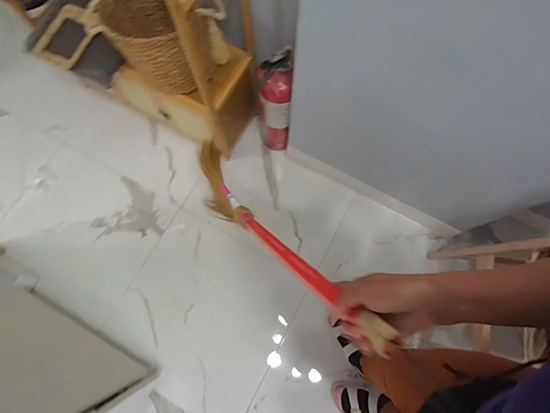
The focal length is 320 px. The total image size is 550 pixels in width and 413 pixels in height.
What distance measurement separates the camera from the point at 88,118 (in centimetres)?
150.6

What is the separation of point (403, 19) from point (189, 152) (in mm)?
944

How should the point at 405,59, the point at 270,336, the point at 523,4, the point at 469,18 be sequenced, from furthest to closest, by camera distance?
the point at 270,336 > the point at 405,59 > the point at 469,18 > the point at 523,4

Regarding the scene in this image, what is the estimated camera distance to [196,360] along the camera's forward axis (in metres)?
1.117

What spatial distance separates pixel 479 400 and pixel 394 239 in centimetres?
91.7

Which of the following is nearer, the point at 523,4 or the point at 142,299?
the point at 523,4

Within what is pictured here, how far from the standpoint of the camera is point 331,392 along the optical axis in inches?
41.63

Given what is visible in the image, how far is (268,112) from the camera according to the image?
3.505 feet

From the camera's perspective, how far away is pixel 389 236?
1.264m

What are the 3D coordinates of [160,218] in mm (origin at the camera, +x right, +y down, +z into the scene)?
(-456, 49, 1253)

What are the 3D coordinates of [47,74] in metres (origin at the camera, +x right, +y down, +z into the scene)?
(-1.040, -0.601, 1.440)

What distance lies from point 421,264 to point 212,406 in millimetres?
932

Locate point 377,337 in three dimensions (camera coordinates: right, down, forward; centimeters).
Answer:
(10.0, 12.8, 30.9)

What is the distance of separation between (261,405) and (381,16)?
3.874 ft

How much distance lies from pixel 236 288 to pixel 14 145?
1.178 metres

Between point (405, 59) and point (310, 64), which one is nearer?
point (405, 59)

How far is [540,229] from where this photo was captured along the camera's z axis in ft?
3.869

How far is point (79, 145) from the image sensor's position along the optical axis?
148.4 centimetres

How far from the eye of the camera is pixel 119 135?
144.4 cm

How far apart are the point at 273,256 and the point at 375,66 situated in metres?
0.758

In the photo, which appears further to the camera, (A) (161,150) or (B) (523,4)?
(A) (161,150)

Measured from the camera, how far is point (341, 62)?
2.490 feet

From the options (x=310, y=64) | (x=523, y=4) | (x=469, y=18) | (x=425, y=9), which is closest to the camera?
(x=523, y=4)
